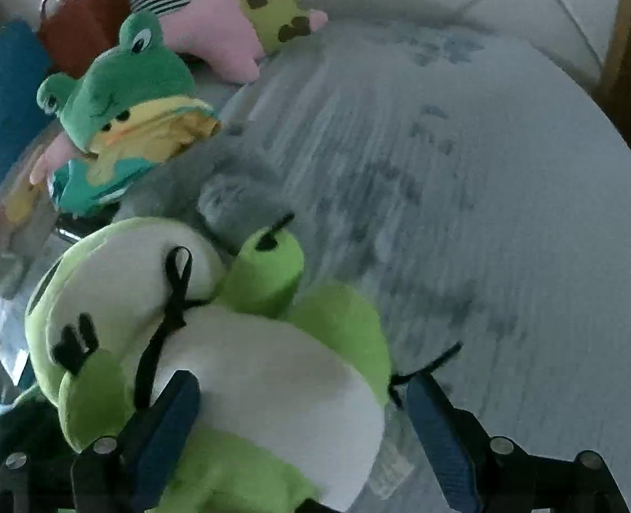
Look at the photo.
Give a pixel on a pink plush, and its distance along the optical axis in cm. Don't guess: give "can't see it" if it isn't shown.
column 221, row 35, 36.9cm
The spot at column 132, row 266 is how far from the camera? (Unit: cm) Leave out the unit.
15.4
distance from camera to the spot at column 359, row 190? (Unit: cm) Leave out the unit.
28.4
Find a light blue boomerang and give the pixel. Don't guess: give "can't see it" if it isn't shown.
can't see it
